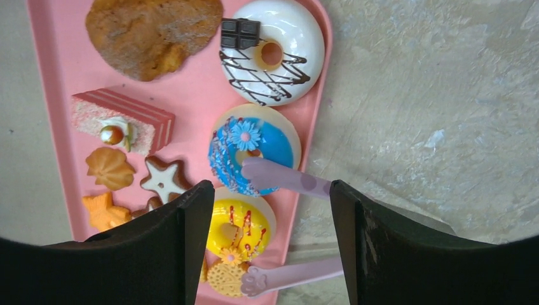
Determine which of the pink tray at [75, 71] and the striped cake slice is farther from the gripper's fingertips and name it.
The pink tray
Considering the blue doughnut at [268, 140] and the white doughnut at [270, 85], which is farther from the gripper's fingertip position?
The white doughnut
